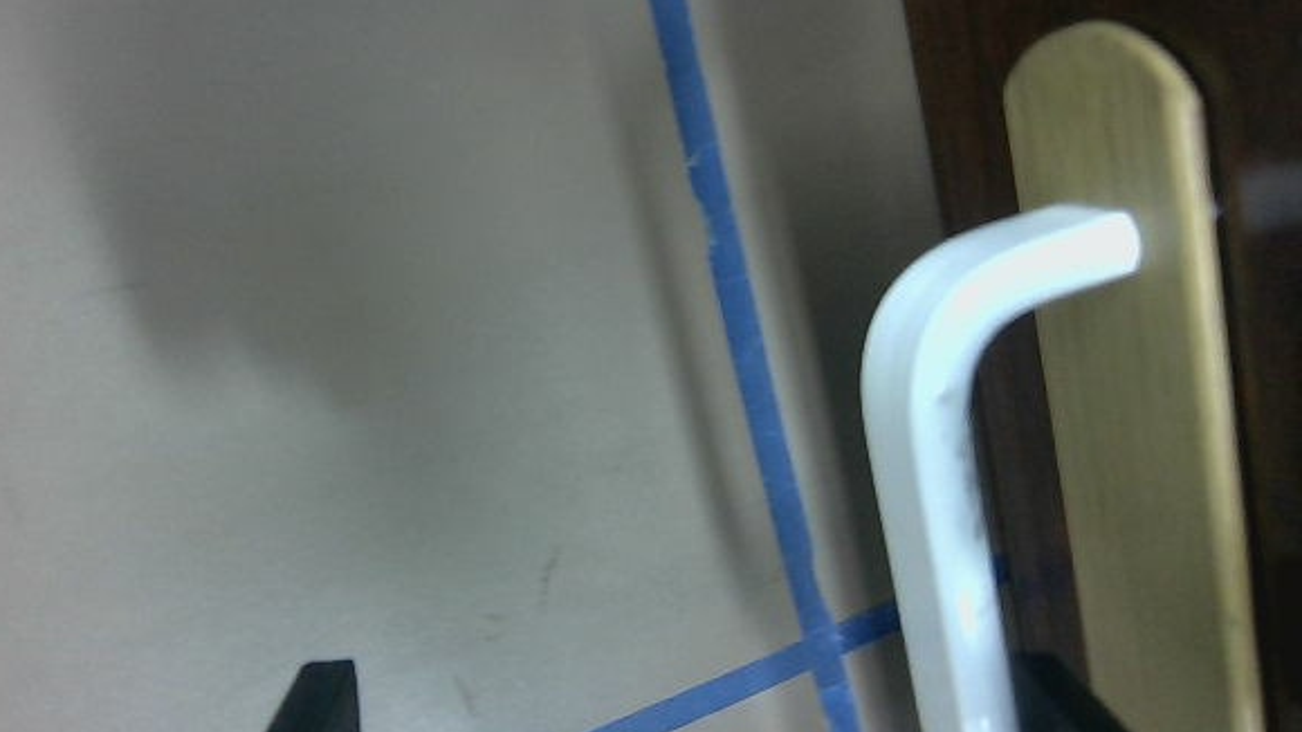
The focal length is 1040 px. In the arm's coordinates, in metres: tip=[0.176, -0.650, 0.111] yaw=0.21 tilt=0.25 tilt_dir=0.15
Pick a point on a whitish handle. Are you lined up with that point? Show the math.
Whitish handle: at (1024, 261)
Going straight down, the gripper lands at: (528, 472)
Gap right in the picture ~ 0.074 m
Gap up in the picture ~ 0.060 m
Picture right, in the arm's axes = (cos(yaw), sin(yaw)) = (cos(0.21), sin(0.21)) = (0.978, 0.208)
Picture up, in the arm's axes = (-sin(yaw), cos(yaw)) = (-0.208, 0.978)
Move = gap right * picture right + gap up * picture up = 0.074 * (0.978, 0.208) + 0.060 * (-0.208, 0.978) = (0.060, 0.074) m
Goal = tip + move = (0.176, -0.650) + (0.060, 0.074) = (0.236, -0.576) m
Distance to move = sqrt(0.060**2 + 0.074**2) = 0.095 m
Lined up (within 0.02 m)? 0.095 >= 0.02, so no
